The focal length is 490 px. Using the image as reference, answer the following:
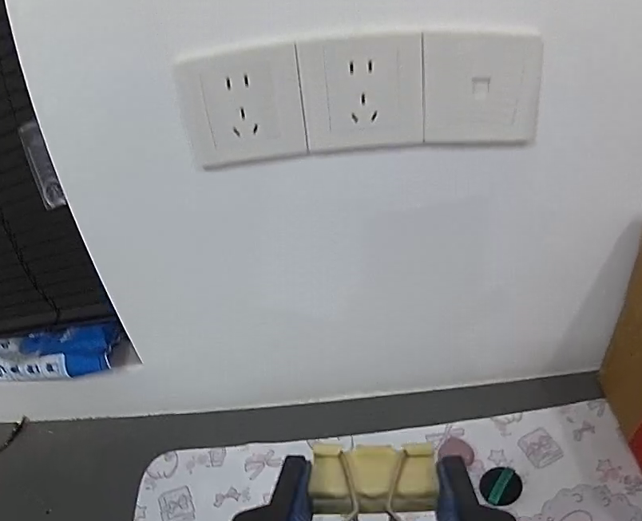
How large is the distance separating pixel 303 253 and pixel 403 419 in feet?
0.69

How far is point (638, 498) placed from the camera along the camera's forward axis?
13.96 inches

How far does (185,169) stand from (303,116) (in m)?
0.10

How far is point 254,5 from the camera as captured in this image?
29.4 cm

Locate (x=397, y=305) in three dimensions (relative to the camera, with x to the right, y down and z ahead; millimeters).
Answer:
(69, 41, 442)

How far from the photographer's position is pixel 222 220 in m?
0.39

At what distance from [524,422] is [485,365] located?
0.07 meters

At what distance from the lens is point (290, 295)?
1.427 feet

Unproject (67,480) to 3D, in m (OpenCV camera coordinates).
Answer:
(-0.298, 0.235, 0.466)

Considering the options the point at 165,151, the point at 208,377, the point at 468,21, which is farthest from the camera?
the point at 208,377

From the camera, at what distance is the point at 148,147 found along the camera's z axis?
13.86 inches

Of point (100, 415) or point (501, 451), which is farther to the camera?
point (100, 415)

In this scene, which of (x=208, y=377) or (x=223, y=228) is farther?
(x=208, y=377)

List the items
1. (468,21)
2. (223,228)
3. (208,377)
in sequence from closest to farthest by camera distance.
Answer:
1. (468,21)
2. (223,228)
3. (208,377)

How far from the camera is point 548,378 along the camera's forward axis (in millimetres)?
497

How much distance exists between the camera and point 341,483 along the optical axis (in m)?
0.11

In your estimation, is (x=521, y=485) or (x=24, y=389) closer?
(x=521, y=485)

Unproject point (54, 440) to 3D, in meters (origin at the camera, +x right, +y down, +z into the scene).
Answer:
(-0.339, 0.206, 0.518)

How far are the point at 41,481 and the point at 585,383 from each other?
0.65 metres

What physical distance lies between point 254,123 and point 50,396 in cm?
41.5

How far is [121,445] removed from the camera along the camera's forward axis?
500mm

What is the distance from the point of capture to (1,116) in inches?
14.21

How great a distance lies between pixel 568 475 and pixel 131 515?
441 millimetres
